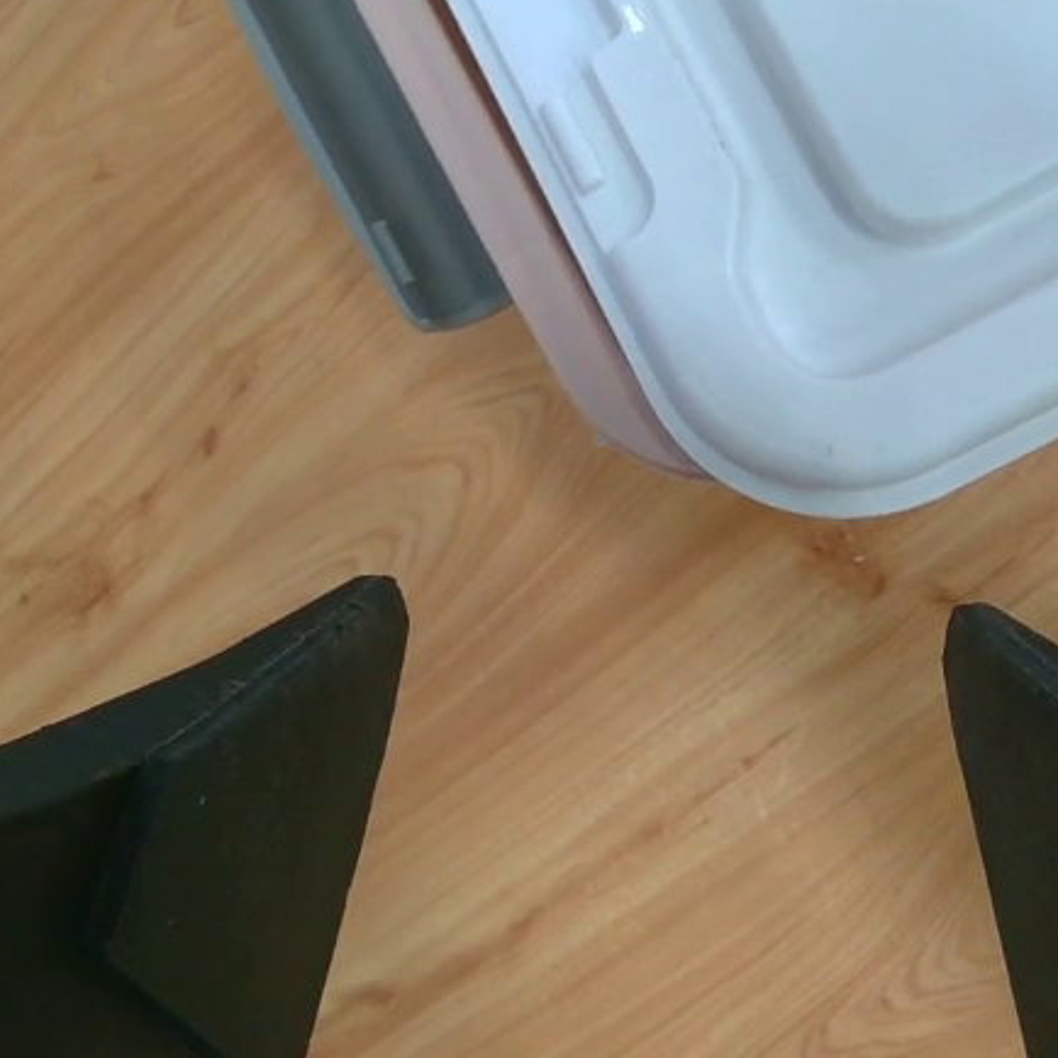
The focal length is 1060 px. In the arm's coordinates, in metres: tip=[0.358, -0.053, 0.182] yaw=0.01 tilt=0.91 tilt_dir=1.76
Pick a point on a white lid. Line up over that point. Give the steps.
White lid: at (976, 142)
Where the gripper would land: (797, 558)
Gap right in the picture ≈ 0.041 m
Gap up in the picture ≈ 0.069 m
Picture right, in the arm's axes = (cos(yaw), sin(yaw)) = (cos(0.01), sin(0.01)) = (1.000, 0.010)
Picture up, in the arm's axes = (-sin(yaw), cos(yaw)) = (-0.010, 1.000)
Move = gap right × picture right + gap up × picture up = 0.041 × (1.000, 0.010) + 0.069 × (-0.010, 1.000) = (0.040, 0.069) m
New position = tip + move = (0.358, -0.053) + (0.040, 0.069) = (0.398, 0.016) m
Length of the move = √(0.040² + 0.069²) = 0.080 m
Lined up already (within 0.02 m)? 0.080 ≥ 0.02, so no
